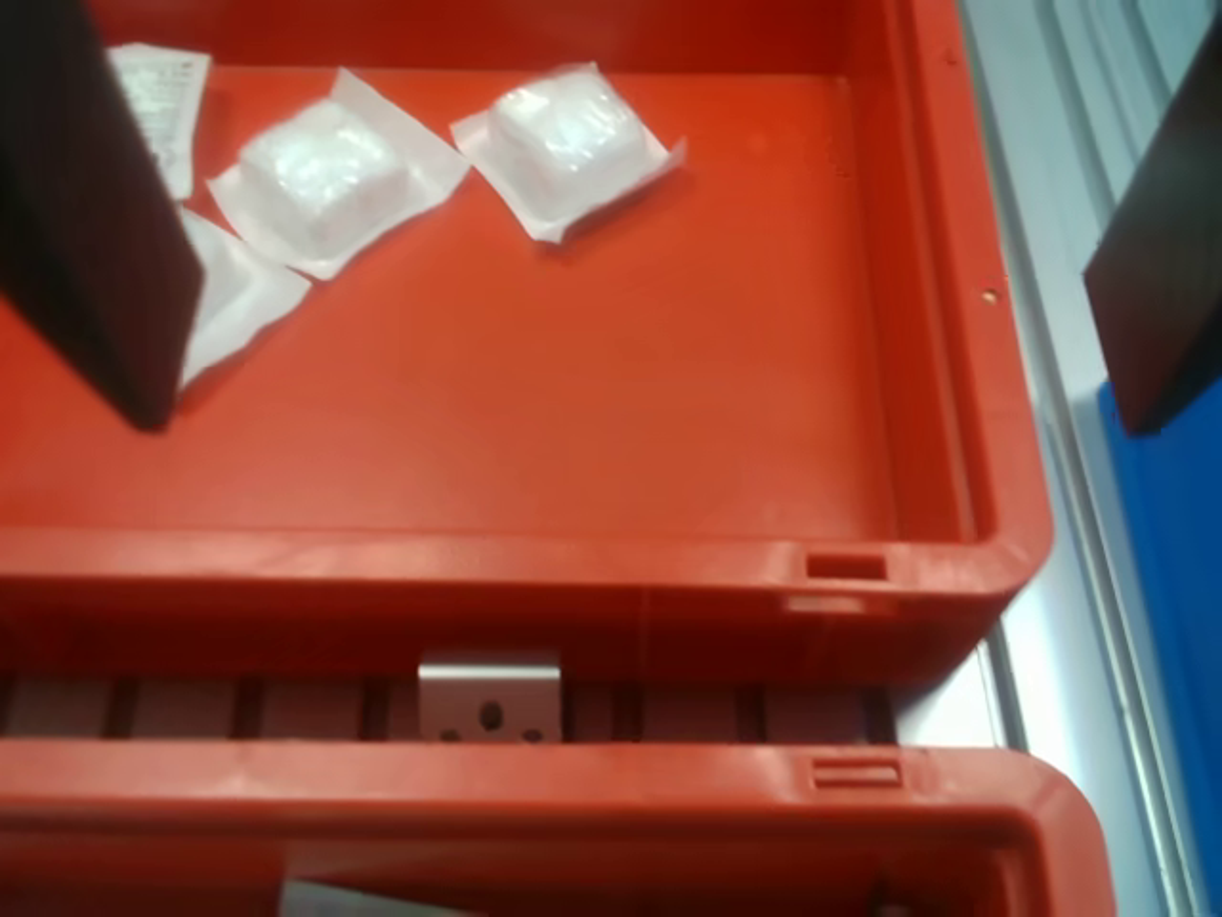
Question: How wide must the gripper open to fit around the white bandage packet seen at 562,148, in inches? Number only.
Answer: 2.4

